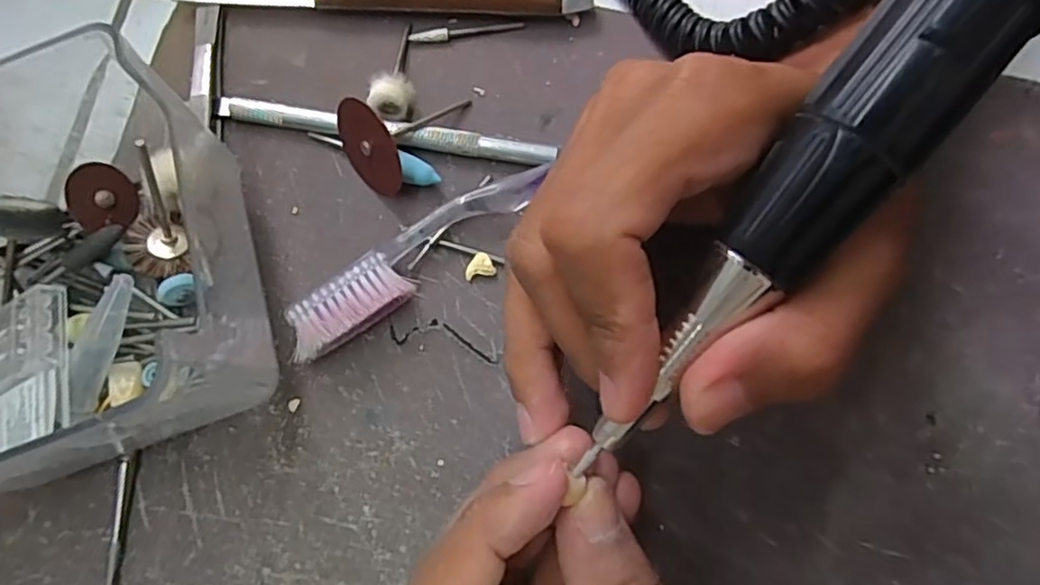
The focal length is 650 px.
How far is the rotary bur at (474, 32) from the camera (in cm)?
24.6
